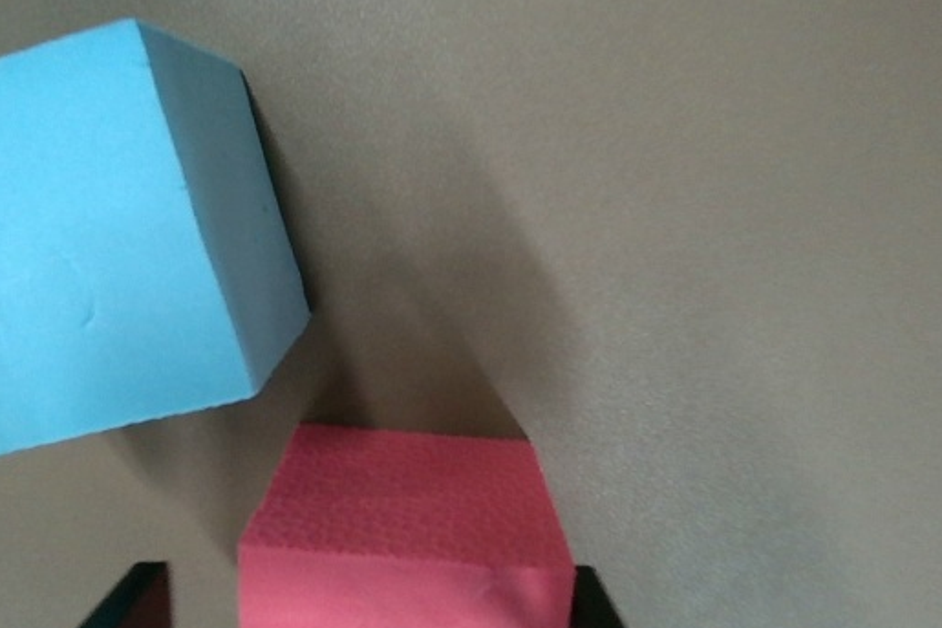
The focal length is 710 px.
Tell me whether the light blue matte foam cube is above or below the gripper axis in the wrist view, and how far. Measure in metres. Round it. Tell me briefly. Looks like 0.09m up.
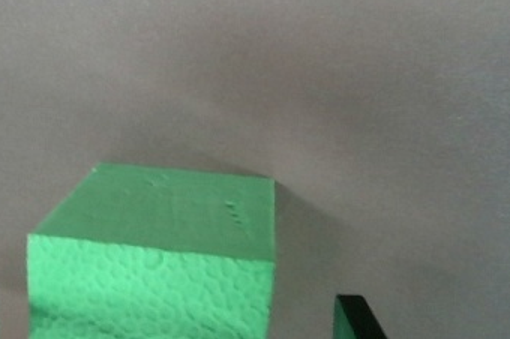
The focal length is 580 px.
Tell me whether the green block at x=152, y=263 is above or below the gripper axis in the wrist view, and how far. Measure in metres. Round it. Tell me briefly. Looks like 0.03m up.
